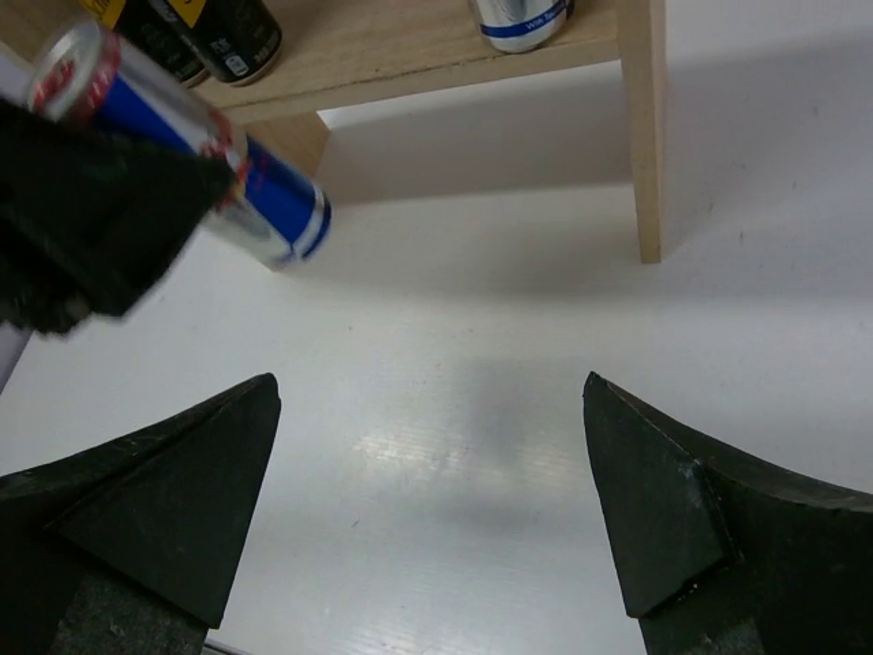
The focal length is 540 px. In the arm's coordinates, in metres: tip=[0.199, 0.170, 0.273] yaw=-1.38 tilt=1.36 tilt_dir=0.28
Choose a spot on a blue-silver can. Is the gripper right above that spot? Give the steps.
Blue-silver can: pixel (92, 78)
Going straight down, the gripper lands at: (589, 513)
Offset right in the image ≈ -0.121 m
Offset up in the image ≈ 0.123 m
Image right, in the arm's axes = (cos(yaw), sin(yaw)) = (cos(-1.38), sin(-1.38)) = (0.190, -0.982)
Image up, in the arm's axes = (-sin(yaw), cos(yaw)) = (0.982, 0.190)
Move = offset right · image right + offset up · image up = -0.121 · (0.190, -0.982) + 0.123 · (0.982, 0.190) = (0.098, 0.142) m
Goal = tip + move = (0.199, 0.170) + (0.098, 0.142) = (0.297, 0.312) m
Length of the move = √(0.098² + 0.142²) = 0.173 m
Lined up (within 0.02 m)? 0.173 ≥ 0.02, so no
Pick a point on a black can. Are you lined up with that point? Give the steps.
Black can: pixel (235, 34)
Going straight down, the gripper lands at: (589, 513)
Offset right in the image ≈ -0.146 m
Offset up in the image ≈ 0.256 m
Image right, in the arm's axes = (cos(yaw), sin(yaw)) = (cos(-1.38), sin(-1.38)) = (0.190, -0.982)
Image up, in the arm's axes = (-sin(yaw), cos(yaw)) = (0.982, 0.190)
Move = offset right · image right + offset up · image up = -0.146 · (0.190, -0.982) + 0.256 · (0.982, 0.190) = (0.224, 0.192) m
Goal = tip + move = (0.199, 0.170) + (0.224, 0.192) = (0.423, 0.362) m
Length of the move = √(0.224² + 0.192²) = 0.295 m
Lined up (within 0.02 m)? 0.295 ≥ 0.02, so no
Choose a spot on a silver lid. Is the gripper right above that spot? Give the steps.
Silver lid: pixel (77, 47)
Going straight down, the gripper lands at: (589, 513)
Offset right in the image ≈ -0.126 m
Offset up in the image ≈ 0.135 m
Image right, in the arm's axes = (cos(yaw), sin(yaw)) = (cos(-1.38), sin(-1.38)) = (0.190, -0.982)
Image up, in the arm's axes = (-sin(yaw), cos(yaw)) = (0.982, 0.190)
Move = offset right · image right + offset up · image up = -0.126 · (0.190, -0.982) + 0.135 · (0.982, 0.190) = (0.109, 0.149) m
Goal = tip + move = (0.199, 0.170) + (0.109, 0.149) = (0.308, 0.319) m
Length of the move = √(0.109² + 0.149²) = 0.185 m
Lined up (within 0.02 m)? 0.185 ≥ 0.02, so no
